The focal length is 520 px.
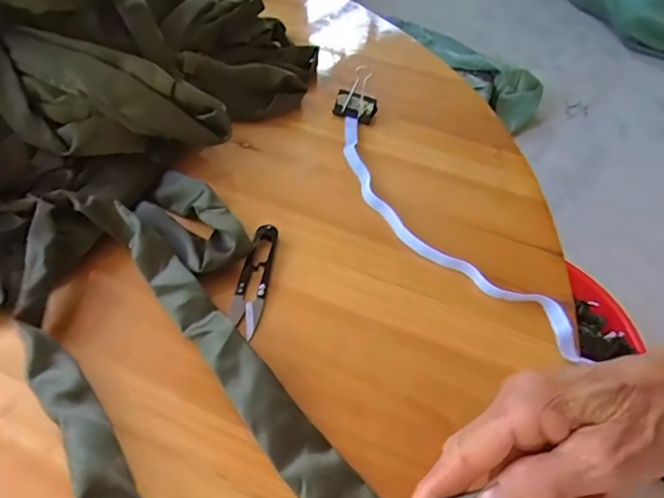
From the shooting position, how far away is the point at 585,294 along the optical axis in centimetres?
111.8

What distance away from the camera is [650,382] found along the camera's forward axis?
0.217 meters

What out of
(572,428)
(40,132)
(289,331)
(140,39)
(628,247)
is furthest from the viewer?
(628,247)

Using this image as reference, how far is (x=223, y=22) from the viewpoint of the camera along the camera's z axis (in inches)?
21.57

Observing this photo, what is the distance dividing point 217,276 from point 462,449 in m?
0.239

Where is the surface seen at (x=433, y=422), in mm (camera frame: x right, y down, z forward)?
(64, 110, 331)

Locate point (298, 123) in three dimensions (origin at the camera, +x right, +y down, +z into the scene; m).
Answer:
(-0.035, -0.130, 0.544)

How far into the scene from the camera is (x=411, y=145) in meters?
0.516

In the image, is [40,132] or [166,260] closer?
[166,260]

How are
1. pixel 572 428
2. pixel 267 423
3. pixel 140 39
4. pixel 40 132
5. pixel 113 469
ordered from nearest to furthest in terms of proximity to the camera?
1. pixel 572 428
2. pixel 113 469
3. pixel 267 423
4. pixel 40 132
5. pixel 140 39

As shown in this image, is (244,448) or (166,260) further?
(166,260)

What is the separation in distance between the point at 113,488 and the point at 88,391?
7.5 cm

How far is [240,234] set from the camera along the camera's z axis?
0.404 m

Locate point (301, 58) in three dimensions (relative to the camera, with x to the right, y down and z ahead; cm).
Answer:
(-3.6, -22.3, 61.2)

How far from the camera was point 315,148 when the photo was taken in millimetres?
515

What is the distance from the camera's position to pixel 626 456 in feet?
0.664

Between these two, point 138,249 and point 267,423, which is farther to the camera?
point 138,249

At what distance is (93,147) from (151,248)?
128mm

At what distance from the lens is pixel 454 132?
53.9 cm

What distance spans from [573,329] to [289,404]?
8.16 inches

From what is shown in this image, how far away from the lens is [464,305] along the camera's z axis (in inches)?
15.50

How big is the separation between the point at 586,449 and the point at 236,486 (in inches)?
7.55

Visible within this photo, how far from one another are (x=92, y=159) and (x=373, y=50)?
355 millimetres
